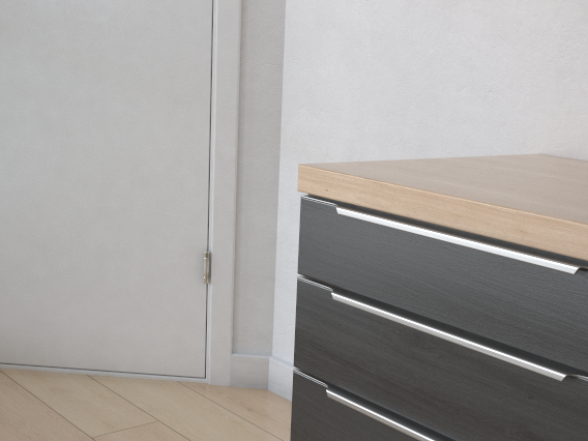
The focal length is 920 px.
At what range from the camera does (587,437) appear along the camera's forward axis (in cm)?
102

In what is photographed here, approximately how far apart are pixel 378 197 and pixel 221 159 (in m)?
1.21

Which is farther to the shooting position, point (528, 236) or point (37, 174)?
point (37, 174)

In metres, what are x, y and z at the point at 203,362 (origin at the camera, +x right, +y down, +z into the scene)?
(-0.25, 0.39, 2.55)

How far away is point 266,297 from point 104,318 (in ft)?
1.49

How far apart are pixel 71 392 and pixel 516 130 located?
137 cm

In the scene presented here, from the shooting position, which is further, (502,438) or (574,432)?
(502,438)

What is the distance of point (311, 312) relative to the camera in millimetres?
1405

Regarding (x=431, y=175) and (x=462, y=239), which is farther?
(x=431, y=175)

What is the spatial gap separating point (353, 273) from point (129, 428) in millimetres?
1125

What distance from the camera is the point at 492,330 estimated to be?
1.12 meters

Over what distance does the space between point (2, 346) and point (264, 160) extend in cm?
91

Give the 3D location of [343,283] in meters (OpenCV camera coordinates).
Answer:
(0.07, 0.09, 1.34)

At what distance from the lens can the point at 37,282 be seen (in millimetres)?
2566

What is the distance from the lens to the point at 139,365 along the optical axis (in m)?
2.57

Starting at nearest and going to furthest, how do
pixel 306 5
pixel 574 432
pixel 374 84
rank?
1. pixel 574 432
2. pixel 374 84
3. pixel 306 5

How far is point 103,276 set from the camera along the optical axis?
8.34 feet

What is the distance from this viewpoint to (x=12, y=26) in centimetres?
245

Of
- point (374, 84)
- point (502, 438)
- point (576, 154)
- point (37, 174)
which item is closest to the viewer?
point (502, 438)

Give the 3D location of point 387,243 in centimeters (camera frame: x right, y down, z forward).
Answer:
(13, 3, 126)

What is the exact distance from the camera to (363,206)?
4.24 feet

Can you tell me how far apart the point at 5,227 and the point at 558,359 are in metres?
1.86

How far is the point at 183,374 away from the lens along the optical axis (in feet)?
8.40
